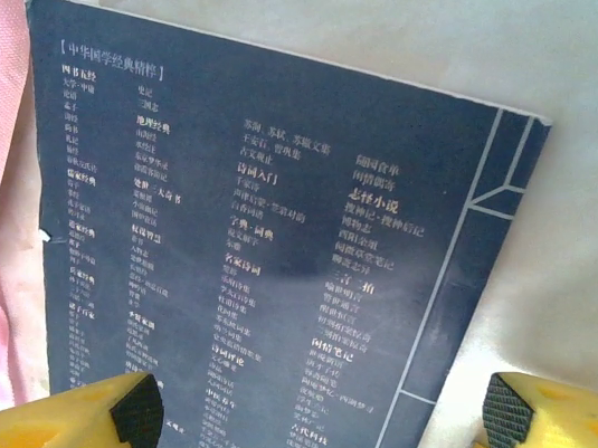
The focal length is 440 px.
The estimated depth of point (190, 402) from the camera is 14.0 centimeters.
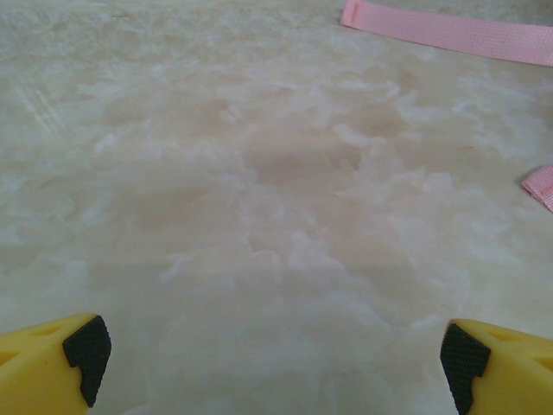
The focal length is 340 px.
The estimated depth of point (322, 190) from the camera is 19.3 centimeters.
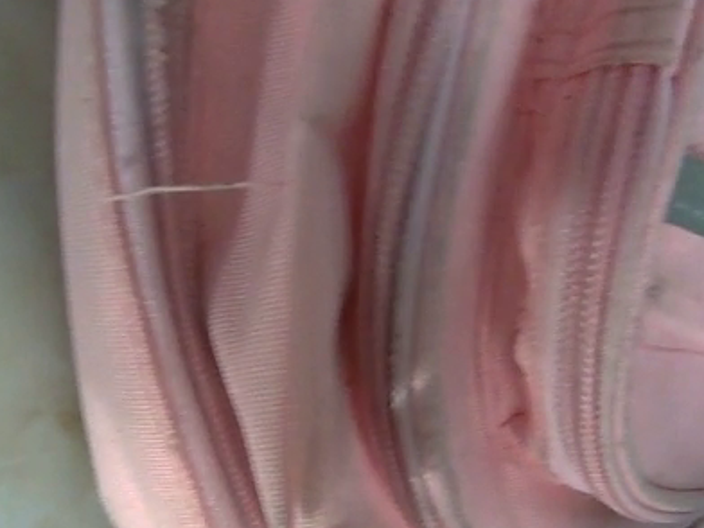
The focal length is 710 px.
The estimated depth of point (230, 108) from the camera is 10.6 centimeters.
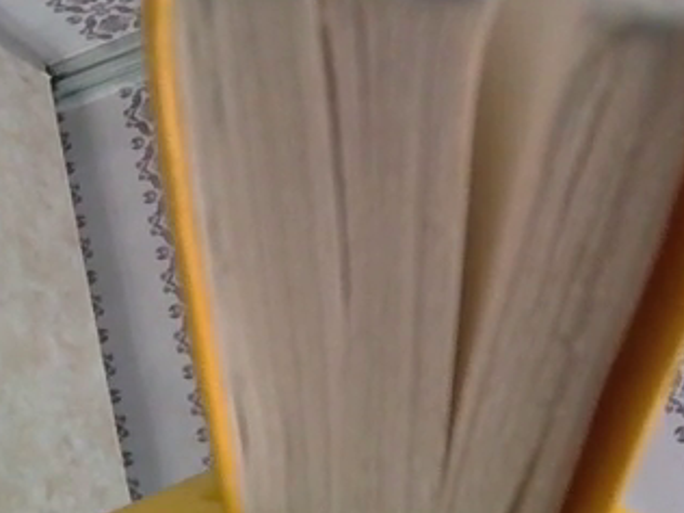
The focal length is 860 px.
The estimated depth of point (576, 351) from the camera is 5.2 centimeters.
